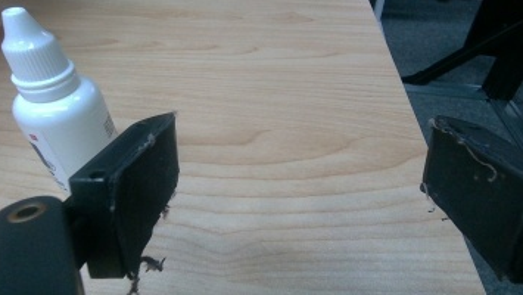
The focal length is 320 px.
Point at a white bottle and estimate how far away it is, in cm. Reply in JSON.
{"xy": [62, 117], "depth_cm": 12.7}
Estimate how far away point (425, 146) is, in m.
0.18
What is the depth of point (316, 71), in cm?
23.7
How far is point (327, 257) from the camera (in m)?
0.13
